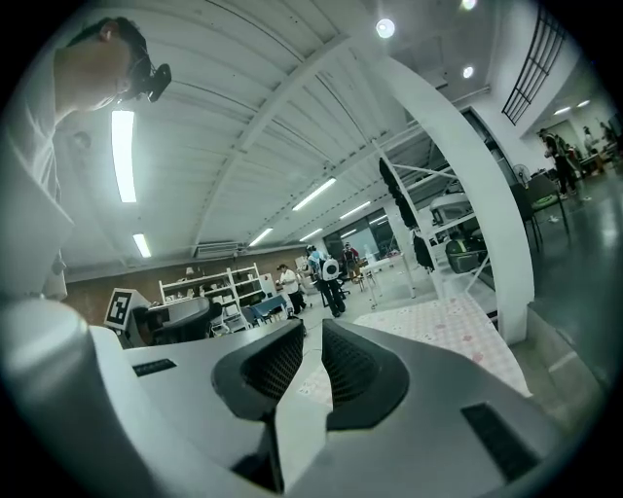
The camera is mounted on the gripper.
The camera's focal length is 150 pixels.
What depth does the camera see the cloth at pixel [438, 326] at in centimeters? Round it. Just the number.
47
What depth does the camera see the surface at [386, 163] at in centimeters? Round it. Just the number.
113
What depth does the camera see the surface at [225, 199] at in centimeters? Round it. Just the number.
258
